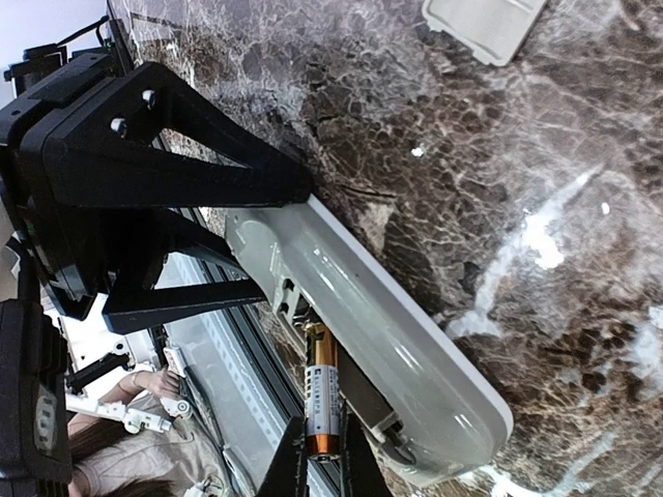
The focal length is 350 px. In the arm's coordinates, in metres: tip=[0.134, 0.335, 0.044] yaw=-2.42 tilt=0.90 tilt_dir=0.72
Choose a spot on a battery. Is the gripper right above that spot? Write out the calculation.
Battery: at (323, 406)
Going straight down, the gripper lands at: (353, 409)
Gap right in the image ≈ -0.001 m
Gap up in the image ≈ 0.009 m
Image right, in the arm's axes = (cos(yaw), sin(yaw)) = (cos(-2.42), sin(-2.42)) = (-0.751, -0.661)
Image up, in the arm's axes = (-sin(yaw), cos(yaw)) = (0.661, -0.751)
Move = gap right · image right + gap up · image up = -0.001 · (-0.751, -0.661) + 0.009 · (0.661, -0.751) = (0.007, -0.006) m
Target = tip + move = (0.134, 0.335) + (0.007, -0.006) = (0.141, 0.329) m
Length of the move = √(0.007² + (-0.006)²) = 0.009 m
Lined up (within 0.02 m)? 0.009 < 0.02, so yes
